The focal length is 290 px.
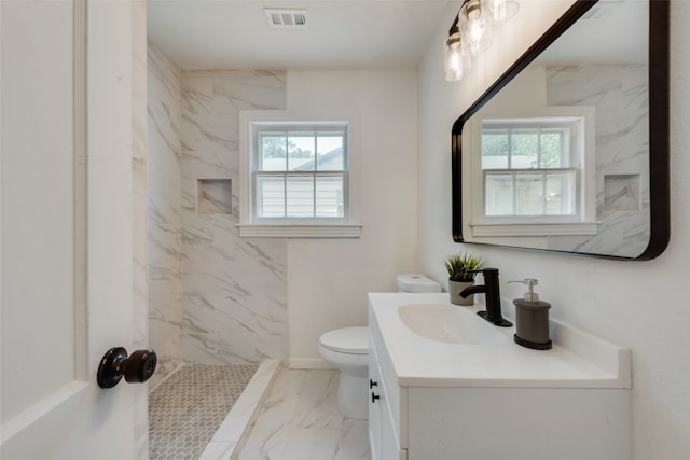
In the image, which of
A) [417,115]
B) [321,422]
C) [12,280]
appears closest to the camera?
[12,280]

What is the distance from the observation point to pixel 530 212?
93cm

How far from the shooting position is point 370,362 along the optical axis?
50.8 inches

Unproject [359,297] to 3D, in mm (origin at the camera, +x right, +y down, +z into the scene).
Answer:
(113, 526, 2211)

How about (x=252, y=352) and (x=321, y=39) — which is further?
(x=252, y=352)

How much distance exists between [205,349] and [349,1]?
2541 mm

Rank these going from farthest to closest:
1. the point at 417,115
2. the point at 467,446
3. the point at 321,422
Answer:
the point at 417,115 > the point at 321,422 > the point at 467,446

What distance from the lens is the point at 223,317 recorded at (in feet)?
7.30

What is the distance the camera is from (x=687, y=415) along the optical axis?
50 cm

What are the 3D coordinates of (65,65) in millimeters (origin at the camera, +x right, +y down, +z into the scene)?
(-364, -214, 371)

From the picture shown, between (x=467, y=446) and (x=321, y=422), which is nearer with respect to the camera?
(x=467, y=446)

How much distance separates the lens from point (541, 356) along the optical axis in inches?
27.7

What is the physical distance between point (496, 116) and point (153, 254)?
211cm

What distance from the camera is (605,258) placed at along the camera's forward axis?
2.09 feet

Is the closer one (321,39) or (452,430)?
(452,430)

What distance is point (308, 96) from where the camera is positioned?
7.28 feet

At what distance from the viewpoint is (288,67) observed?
2.17 metres

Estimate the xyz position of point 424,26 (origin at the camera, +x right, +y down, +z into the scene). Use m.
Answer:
(0.48, -1.25, 1.75)

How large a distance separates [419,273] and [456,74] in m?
1.36

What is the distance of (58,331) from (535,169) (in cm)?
115

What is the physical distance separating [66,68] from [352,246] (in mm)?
1922

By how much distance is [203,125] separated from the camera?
2229 mm

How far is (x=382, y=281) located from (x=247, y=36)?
1.93 metres
